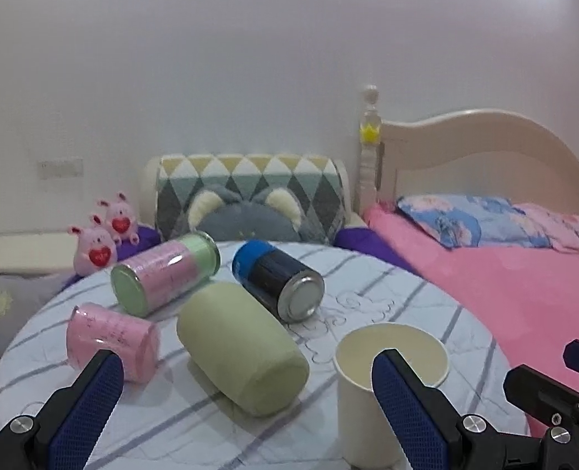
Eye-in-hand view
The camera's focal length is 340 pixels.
Seen from the camera, the spot at pixel x=8, y=66 lies at a depth of 979 mm.
The spot at pixel x=358, y=201 is farther from the camera than the spot at pixel x=182, y=214 by 273 mm.
The estimated depth of the spot at pixel x=495, y=41 from the camera is 1233 mm.
The real-world distance between the spot at pixel x=246, y=158 and the spot at pixel x=8, y=66 is approximately 1167 mm.
From the lens, the spot at pixel x=103, y=95 is about 1129 mm away.
Straight-line distance, the spot at pixel x=358, y=201 to the spot at pixel x=103, y=95: 1110 mm.
The z-distance from the camera to the spot at pixel x=246, y=158 is 1239 mm.
